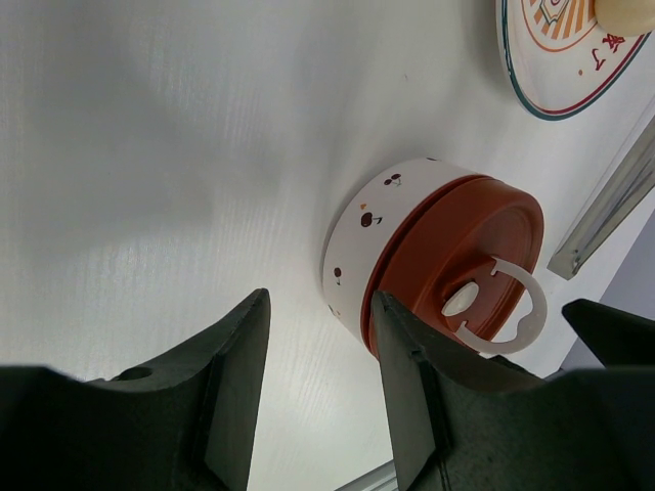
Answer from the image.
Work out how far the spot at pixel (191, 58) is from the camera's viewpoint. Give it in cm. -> The camera is 13.7 cm from the spot at pixel (191, 58).
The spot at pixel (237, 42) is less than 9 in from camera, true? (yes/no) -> Yes.
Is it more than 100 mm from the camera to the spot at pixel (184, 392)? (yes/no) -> No.
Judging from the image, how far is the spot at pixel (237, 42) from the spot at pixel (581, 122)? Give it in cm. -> Somewhere around 30.4 cm.
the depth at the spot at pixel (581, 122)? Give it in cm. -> It's 32.5 cm away.
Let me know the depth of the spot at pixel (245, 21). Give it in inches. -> 5.6 in.
